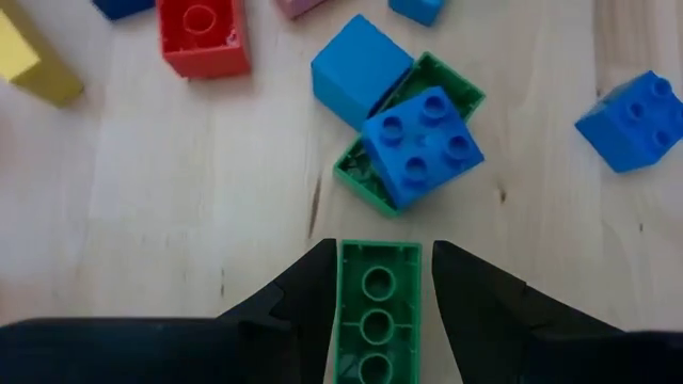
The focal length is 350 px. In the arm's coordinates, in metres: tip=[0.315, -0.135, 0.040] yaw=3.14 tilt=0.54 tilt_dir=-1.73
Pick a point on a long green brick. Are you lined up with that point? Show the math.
Long green brick: at (377, 309)
Where the gripper would land: (364, 256)
Gap right in the picture ≈ 0.004 m
Gap up in the picture ≈ -0.020 m
Picture right, in the arm's axes = (cos(yaw), sin(yaw)) = (cos(3.14), sin(3.14)) = (-1.000, 0.002)
Picture up, in the arm's axes = (-sin(yaw), cos(yaw)) = (-0.002, -1.000)
Move = gap right × picture right + gap up × picture up = 0.004 × (-1.000, 0.002) + (-0.020) × (-0.002, -1.000) = (-0.004, 0.020) m
Goal = tip + move = (0.315, -0.135) + (-0.004, 0.020) = (0.311, -0.115) m
Length of the move = √((-0.004)² + 0.020²) = 0.02040 m
Lined up (within 0.02 m)? 0.02040 ≥ 0.02, so no
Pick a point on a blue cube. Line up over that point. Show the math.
Blue cube: at (358, 81)
Where the gripper would land: (364, 256)
Gap right in the picture ≈ -0.003 m
Gap up in the picture ≈ 0.067 m
Picture right, in the arm's axes = (cos(yaw), sin(yaw)) = (cos(3.14), sin(3.14)) = (-1.000, 0.002)
Picture up, in the arm's axes = (-sin(yaw), cos(yaw)) = (-0.002, -1.000)
Move = gap right × picture right + gap up × picture up = -0.003 × (-1.000, 0.002) + 0.067 × (-0.002, -1.000) = (0.003, -0.067) m
Goal = tip + move = (0.315, -0.135) + (0.003, -0.067) = (0.318, -0.202) m
Length of the move = √(0.003² + (-0.067)²) = 0.067 m
Lined up already (within 0.02 m)? 0.067 ≥ 0.02, so no
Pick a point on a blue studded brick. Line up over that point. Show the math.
Blue studded brick: at (423, 144)
Where the gripper would land: (364, 256)
Gap right in the picture ≈ 0.017 m
Gap up in the picture ≈ 0.037 m
Picture right, in the arm's axes = (cos(yaw), sin(yaw)) = (cos(3.14), sin(3.14)) = (-1.000, 0.002)
Picture up, in the arm's axes = (-sin(yaw), cos(yaw)) = (-0.002, -1.000)
Move = gap right × picture right + gap up × picture up = 0.017 × (-1.000, 0.002) + 0.037 × (-0.002, -1.000) = (-0.017, -0.037) m
Goal = tip + move = (0.315, -0.135) + (-0.017, -0.037) = (0.298, -0.172) m
Length of the move = √((-0.017)² + (-0.037)²) = 0.041 m
Lined up already (within 0.02 m)? 0.041 ≥ 0.02, so no
